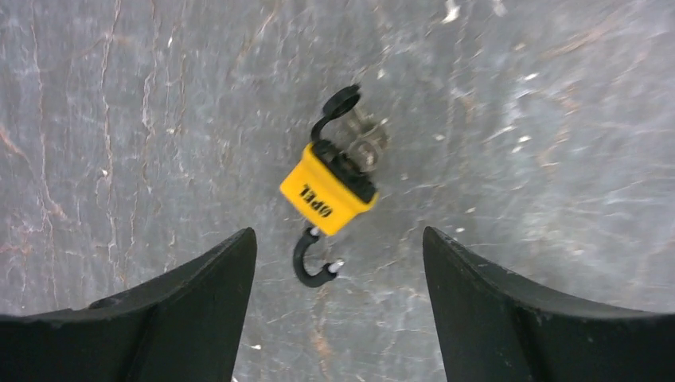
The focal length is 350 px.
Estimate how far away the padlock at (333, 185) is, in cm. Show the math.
True size ≈ 4.9 cm
Opposite edges: (296, 166), (372, 206)
Apparent size = sqrt((372 - 296)^2 + (206 - 166)^2) = 86 px
Depth = focal length * true size / apparent size = 350 * 4.9 / 86 = 19.9 cm
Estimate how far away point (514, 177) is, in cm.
18.6
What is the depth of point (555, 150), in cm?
17.7
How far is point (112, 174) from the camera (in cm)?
27.3
